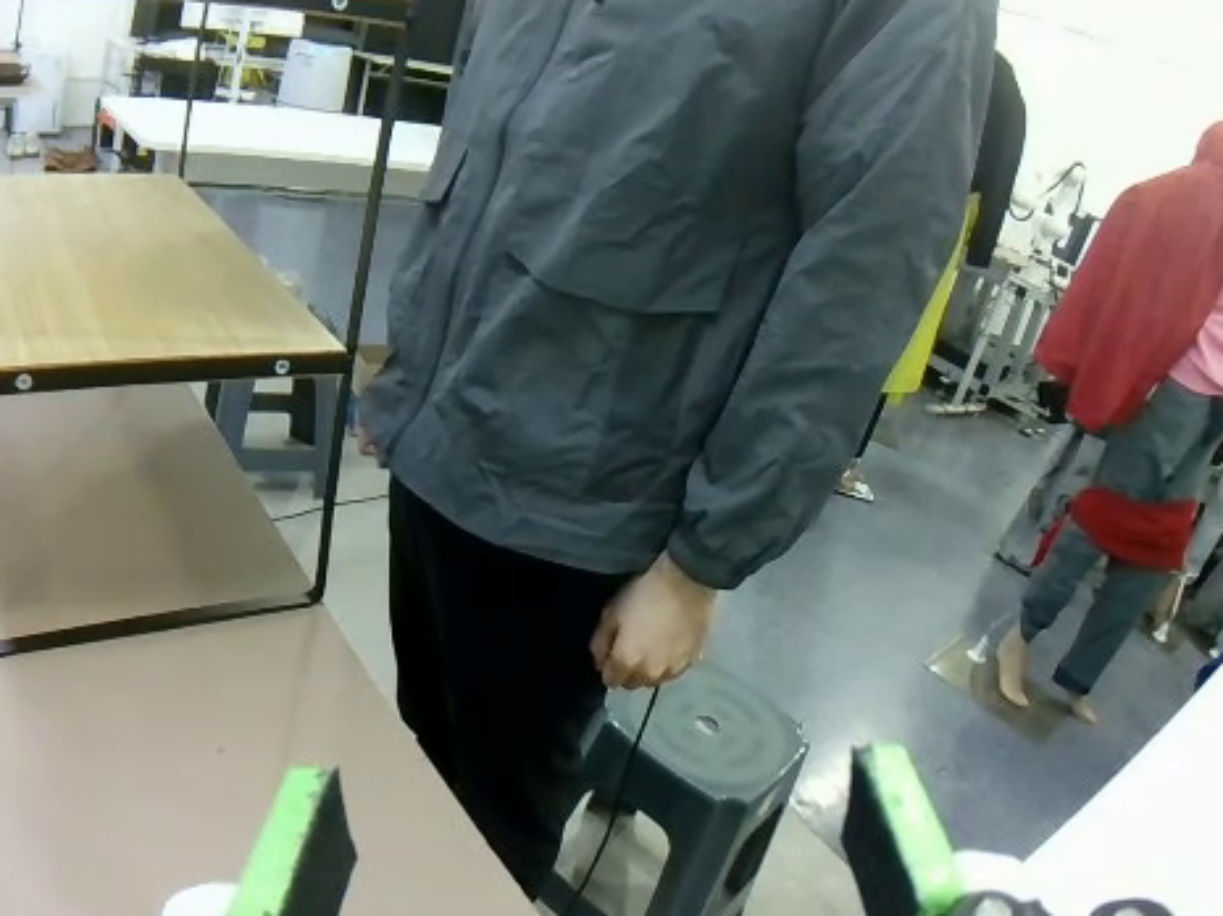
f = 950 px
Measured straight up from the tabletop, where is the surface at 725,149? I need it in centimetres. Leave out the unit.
30.2
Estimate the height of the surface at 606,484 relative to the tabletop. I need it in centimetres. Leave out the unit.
5.1
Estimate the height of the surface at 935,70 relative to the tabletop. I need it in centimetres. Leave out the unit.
39.2
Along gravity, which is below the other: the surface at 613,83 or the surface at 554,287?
surface at 554,287
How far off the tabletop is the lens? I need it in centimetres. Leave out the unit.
34.4
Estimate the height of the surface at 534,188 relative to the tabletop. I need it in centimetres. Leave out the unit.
23.7
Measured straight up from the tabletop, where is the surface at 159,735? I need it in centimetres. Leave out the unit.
0.0
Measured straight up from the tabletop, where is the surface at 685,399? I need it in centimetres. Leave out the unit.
13.1
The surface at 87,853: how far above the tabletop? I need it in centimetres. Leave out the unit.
0.0
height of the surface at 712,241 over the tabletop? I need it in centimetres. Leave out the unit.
24.0
